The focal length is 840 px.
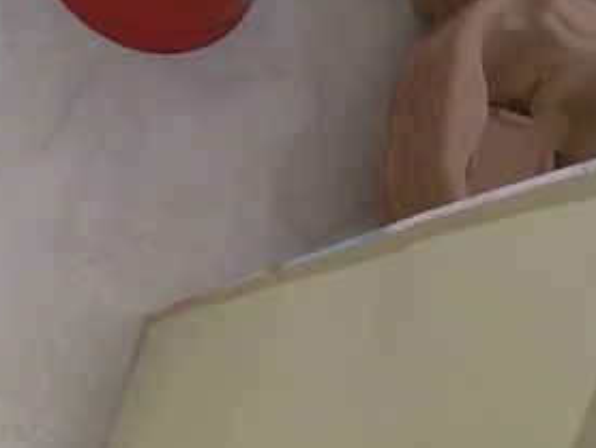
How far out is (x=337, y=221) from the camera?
36.5 cm

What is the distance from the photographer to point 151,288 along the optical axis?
12.94 inches

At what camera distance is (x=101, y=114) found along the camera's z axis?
0.335 m

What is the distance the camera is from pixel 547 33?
31.6 cm

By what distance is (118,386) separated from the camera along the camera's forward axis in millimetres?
317

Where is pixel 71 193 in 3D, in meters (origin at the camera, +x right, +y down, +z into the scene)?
(-0.086, -0.011, 0.325)

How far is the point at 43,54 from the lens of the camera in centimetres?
33.1

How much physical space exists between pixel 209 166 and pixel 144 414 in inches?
4.46

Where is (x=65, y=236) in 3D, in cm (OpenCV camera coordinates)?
(-8.7, 0.5, 32.1)

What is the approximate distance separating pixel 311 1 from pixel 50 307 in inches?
6.85

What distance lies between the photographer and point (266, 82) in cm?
36.4

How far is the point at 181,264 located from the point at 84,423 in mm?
72

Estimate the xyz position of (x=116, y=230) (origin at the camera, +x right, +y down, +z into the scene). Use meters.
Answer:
(-0.070, 0.003, 0.329)

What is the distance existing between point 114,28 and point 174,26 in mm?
25

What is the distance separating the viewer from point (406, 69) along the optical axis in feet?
1.087

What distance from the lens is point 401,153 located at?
0.316 m
